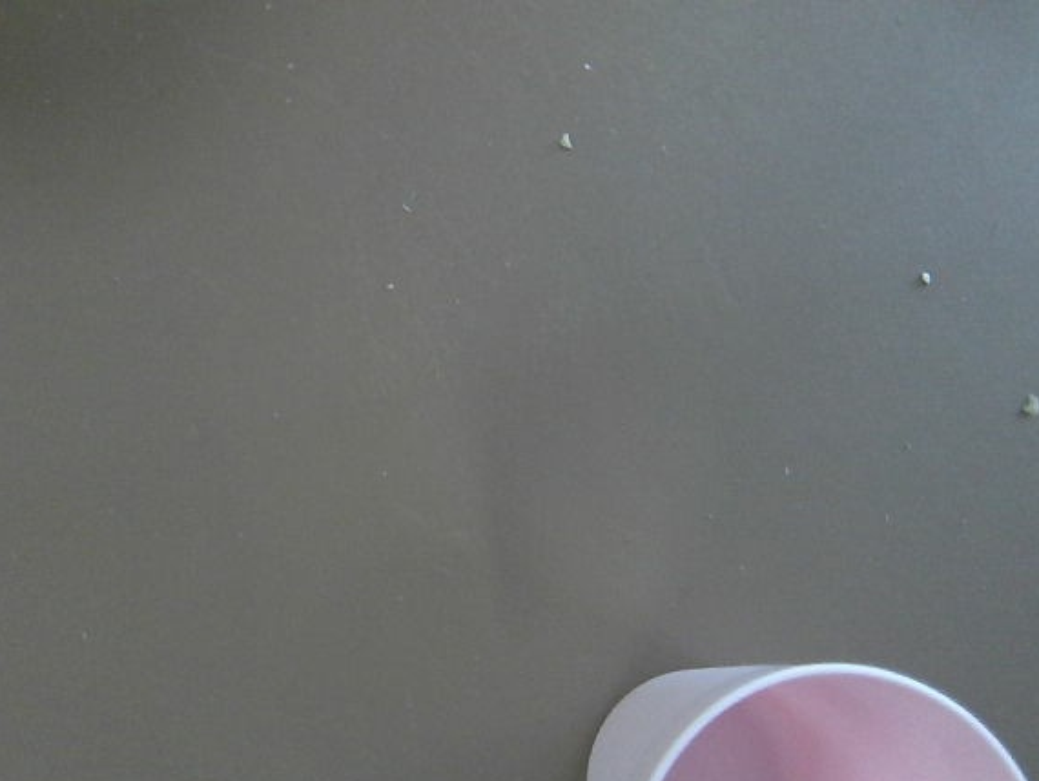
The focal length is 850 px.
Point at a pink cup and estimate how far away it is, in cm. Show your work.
Location: (837, 767)
Edges: (589, 770), (1019, 770)
Span in the image = 1019 - 589 = 430 px
Actual span: about 9.4 cm
Depth = focal length * actual span / span in the image = 850 * 9.4 / 430 = 18.6 cm
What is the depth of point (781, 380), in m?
0.24
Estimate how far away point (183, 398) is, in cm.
22.4
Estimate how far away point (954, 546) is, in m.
0.24
